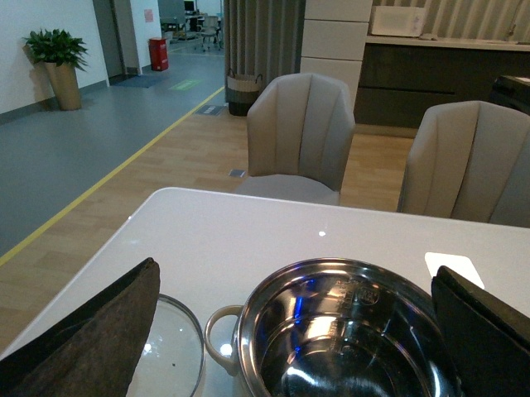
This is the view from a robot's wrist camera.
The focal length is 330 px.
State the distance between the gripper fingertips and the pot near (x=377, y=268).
33.4 centimeters
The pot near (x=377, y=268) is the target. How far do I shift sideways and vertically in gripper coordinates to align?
right 13.0 centimeters and down 20.2 centimeters
